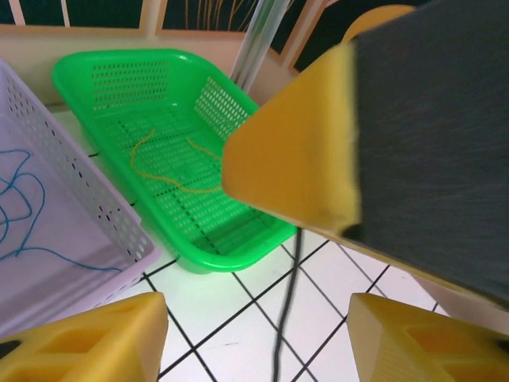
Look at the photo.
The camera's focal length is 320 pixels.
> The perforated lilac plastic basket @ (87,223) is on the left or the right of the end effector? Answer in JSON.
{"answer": "left"}
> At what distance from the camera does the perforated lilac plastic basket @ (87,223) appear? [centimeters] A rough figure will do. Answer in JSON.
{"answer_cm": 38}
